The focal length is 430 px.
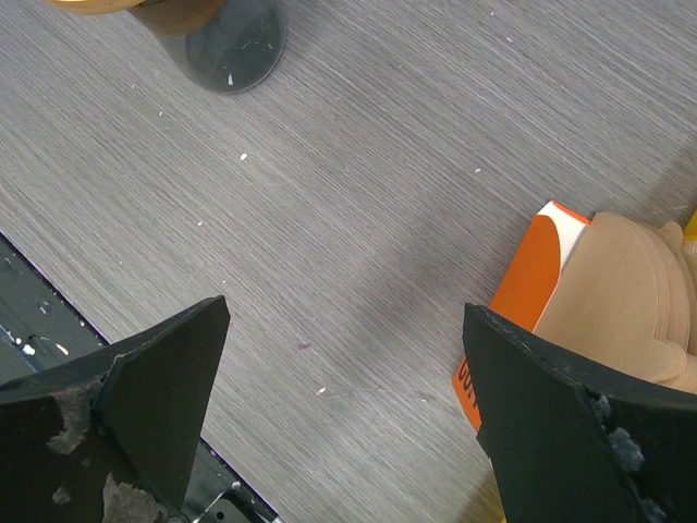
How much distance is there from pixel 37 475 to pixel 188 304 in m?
0.283

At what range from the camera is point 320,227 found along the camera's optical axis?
0.314m

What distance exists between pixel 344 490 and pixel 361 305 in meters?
0.138

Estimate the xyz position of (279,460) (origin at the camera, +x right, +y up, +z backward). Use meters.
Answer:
(-0.054, -0.151, -0.322)

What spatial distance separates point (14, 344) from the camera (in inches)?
14.31

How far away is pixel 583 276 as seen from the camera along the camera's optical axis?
0.250 m

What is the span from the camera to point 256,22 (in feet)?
0.991

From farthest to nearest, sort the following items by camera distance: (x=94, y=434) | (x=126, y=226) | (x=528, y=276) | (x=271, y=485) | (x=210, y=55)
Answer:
1. (x=126, y=226)
2. (x=271, y=485)
3. (x=210, y=55)
4. (x=528, y=276)
5. (x=94, y=434)

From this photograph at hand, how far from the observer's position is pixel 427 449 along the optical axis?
0.301m

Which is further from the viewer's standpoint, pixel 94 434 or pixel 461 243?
pixel 461 243

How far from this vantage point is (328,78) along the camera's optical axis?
31.2 cm

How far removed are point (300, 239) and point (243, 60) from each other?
0.137 metres

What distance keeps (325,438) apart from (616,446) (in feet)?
0.909

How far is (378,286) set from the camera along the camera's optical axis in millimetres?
307

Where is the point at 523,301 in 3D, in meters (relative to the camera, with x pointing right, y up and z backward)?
(0.092, -0.021, -0.227)

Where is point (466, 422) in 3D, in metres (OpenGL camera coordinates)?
(0.081, -0.112, -0.296)

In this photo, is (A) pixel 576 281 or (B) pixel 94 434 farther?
(A) pixel 576 281

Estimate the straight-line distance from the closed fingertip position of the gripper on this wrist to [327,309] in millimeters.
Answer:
166

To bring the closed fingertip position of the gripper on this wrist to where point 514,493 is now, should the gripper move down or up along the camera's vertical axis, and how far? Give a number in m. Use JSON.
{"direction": "down", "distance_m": 0.039}

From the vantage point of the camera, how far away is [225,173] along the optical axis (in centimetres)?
32.7

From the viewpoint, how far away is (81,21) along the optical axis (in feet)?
1.147

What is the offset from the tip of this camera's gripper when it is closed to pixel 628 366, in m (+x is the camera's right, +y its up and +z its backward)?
(0.123, -0.027, -0.032)

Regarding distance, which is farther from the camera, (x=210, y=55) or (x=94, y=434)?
(x=210, y=55)

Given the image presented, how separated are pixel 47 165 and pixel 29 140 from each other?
28 mm

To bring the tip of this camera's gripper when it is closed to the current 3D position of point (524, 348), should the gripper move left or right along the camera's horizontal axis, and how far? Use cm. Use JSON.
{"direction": "right", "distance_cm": 4.4}

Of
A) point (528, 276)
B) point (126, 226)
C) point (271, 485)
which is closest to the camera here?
point (528, 276)

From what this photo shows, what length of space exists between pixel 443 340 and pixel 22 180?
37.4 centimetres
